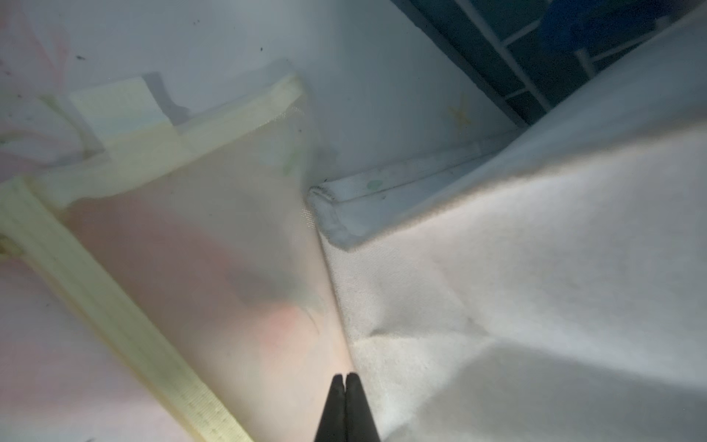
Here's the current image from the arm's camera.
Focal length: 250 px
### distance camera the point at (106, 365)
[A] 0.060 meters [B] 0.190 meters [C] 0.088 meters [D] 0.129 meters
C

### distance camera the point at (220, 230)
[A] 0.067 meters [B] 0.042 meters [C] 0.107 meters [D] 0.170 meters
C

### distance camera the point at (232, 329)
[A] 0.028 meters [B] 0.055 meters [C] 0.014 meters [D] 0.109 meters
D

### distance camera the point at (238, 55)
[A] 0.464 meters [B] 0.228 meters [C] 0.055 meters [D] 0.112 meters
D

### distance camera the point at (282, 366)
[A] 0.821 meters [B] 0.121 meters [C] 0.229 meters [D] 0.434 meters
B

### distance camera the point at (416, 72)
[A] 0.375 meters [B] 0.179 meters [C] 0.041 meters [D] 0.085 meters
B

